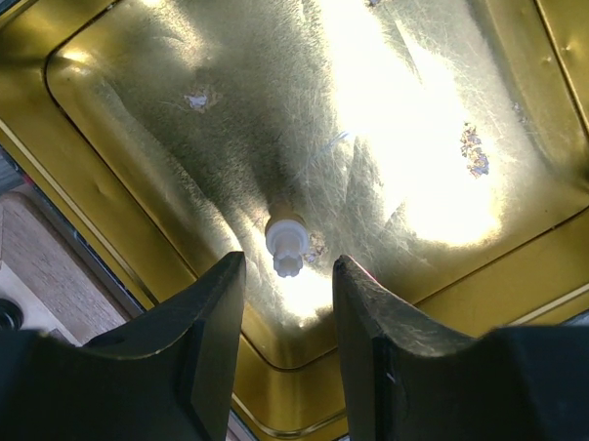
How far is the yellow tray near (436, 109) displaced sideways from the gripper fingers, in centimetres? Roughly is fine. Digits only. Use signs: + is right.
+6
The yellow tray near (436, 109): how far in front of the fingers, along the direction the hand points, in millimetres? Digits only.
55
